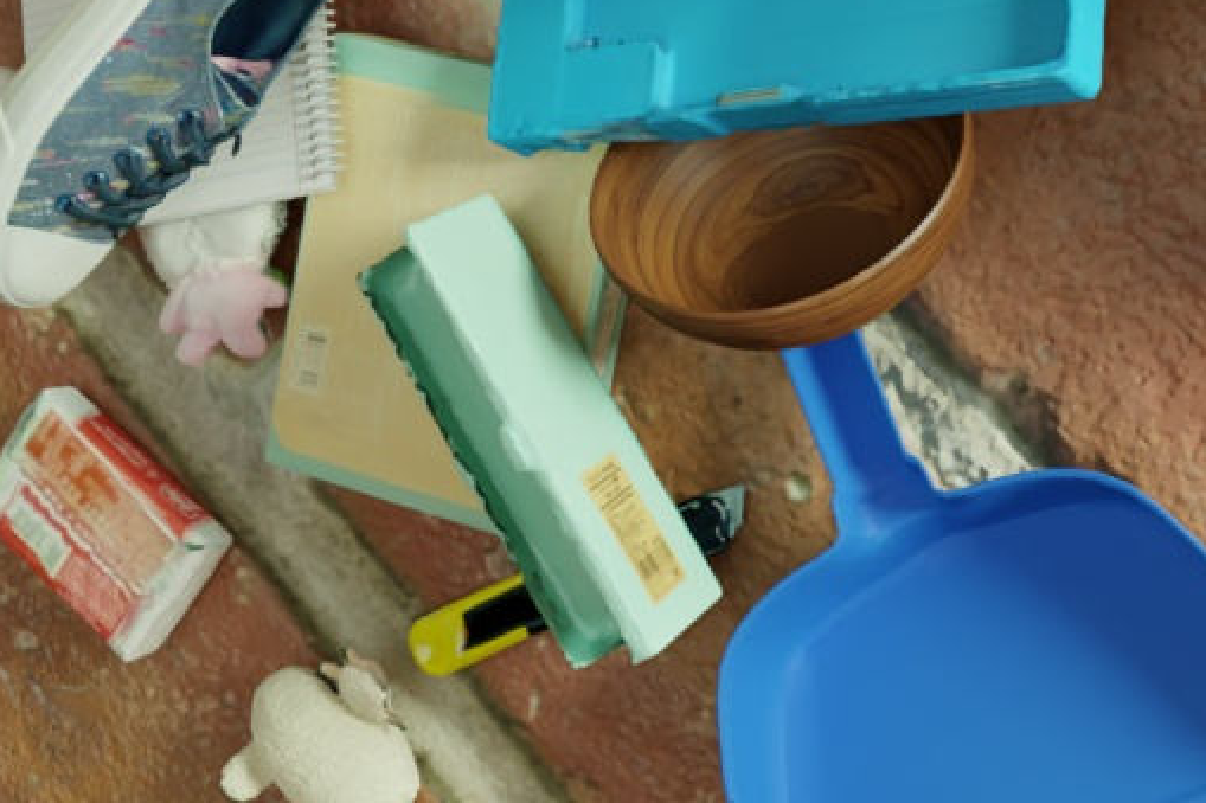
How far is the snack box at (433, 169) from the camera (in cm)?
92.4
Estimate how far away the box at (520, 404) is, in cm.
84.7
